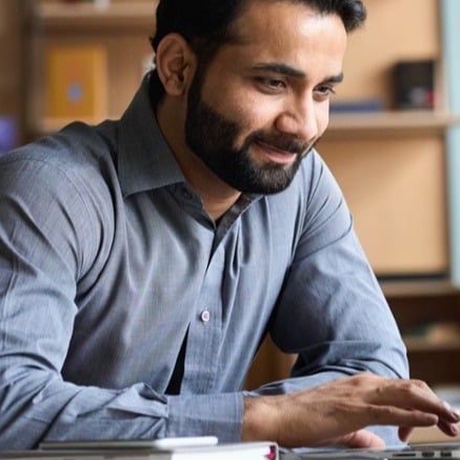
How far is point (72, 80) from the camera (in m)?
4.871
